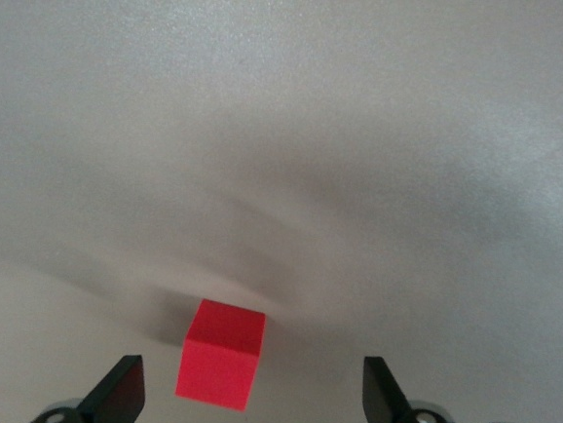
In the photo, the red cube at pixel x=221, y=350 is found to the left of the gripper.
